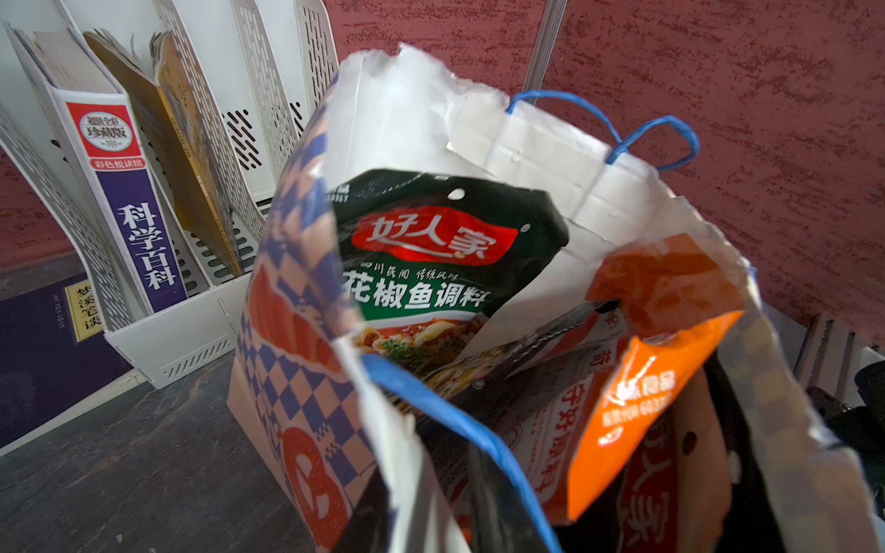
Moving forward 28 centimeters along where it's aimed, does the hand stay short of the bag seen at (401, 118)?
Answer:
No
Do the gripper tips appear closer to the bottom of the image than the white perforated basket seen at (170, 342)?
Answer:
Yes
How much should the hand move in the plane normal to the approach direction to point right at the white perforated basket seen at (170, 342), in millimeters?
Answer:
Left: 258 millimeters / down: 102 millimeters
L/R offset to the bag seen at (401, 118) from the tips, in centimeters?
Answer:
Left: 2.1 centimeters
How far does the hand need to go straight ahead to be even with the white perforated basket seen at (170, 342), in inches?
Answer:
7.0 inches
